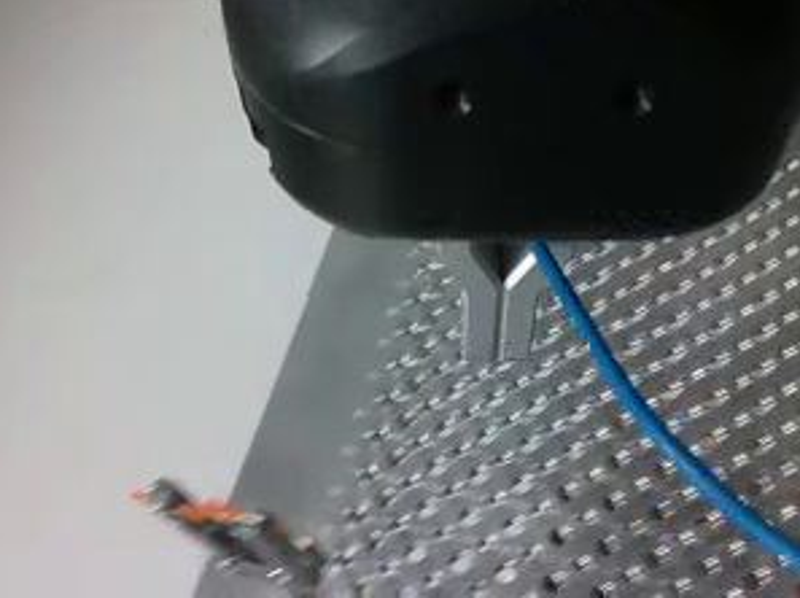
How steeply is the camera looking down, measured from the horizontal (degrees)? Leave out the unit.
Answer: 54
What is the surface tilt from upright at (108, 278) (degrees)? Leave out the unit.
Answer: 90
